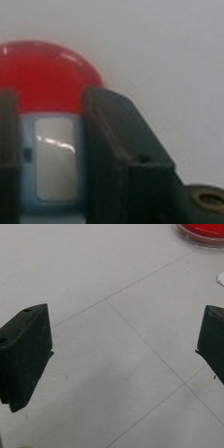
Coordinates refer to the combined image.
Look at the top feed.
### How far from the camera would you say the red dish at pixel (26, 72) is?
I'd say 24.7 centimeters.

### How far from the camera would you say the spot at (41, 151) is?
I'd say 8.5 centimeters.

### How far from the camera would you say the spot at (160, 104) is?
I'd say 26.6 centimeters.

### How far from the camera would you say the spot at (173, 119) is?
I'd say 26.0 centimeters.

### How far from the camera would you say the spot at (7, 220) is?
I'd say 7.4 centimeters.

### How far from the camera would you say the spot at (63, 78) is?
I'd say 24.8 centimeters.

